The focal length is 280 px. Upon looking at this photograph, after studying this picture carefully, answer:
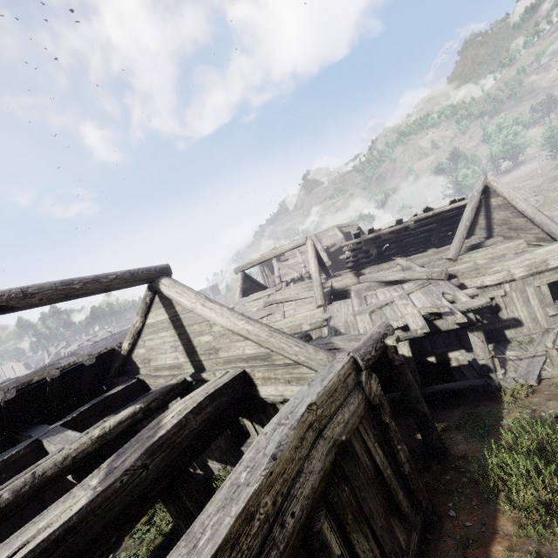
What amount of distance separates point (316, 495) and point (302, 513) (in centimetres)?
31

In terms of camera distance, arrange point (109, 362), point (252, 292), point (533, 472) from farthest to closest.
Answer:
point (252, 292) > point (109, 362) > point (533, 472)

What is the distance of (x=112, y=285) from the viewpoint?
629cm

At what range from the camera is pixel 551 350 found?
8578 mm

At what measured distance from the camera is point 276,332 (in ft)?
17.4

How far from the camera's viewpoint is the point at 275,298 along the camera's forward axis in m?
13.8

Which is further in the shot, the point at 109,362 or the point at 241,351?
the point at 109,362

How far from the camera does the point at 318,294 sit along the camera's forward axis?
12.7 metres

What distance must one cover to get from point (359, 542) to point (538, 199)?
47.1 m

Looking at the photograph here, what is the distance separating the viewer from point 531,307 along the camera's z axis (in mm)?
10492

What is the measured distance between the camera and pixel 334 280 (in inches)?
721

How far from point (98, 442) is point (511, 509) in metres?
7.44

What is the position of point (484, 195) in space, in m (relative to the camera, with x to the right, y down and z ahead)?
(10.69, -4.33, 14.52)

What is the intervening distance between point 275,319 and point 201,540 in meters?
10.9

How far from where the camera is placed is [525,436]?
631 cm

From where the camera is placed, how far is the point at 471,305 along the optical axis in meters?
8.77

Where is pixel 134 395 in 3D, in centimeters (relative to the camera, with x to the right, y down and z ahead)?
(-408, 329, 789)

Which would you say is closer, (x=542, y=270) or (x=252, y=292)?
(x=542, y=270)

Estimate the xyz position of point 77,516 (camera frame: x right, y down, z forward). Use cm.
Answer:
(-232, 273, 321)

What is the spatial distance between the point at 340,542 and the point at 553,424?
23.2 ft

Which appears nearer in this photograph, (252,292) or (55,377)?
(55,377)

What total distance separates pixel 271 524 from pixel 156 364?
6.35 meters

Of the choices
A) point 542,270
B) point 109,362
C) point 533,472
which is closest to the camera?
point 533,472
